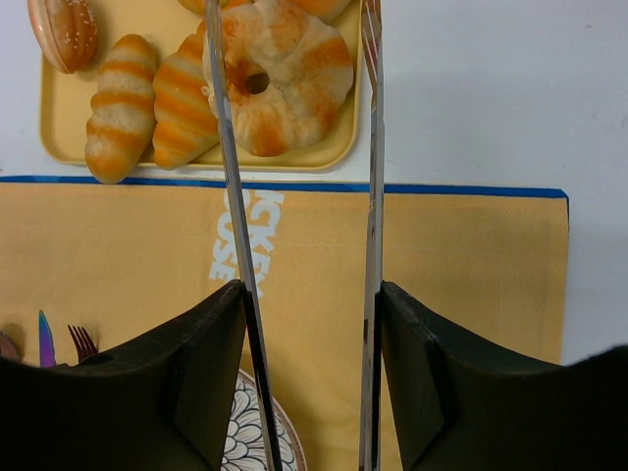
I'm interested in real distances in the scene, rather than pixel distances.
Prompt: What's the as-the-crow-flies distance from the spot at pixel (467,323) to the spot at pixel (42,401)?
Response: Roughly 29.9 centimeters in a straight line.

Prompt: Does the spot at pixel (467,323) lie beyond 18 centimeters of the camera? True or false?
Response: true

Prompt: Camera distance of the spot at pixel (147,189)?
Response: About 35.4 centimeters.

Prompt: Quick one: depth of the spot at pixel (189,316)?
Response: Roughly 10.5 centimeters.

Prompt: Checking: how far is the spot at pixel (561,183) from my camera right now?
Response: The depth is 28.4 centimeters.

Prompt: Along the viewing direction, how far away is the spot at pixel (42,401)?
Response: I'd estimate 4.6 centimeters.

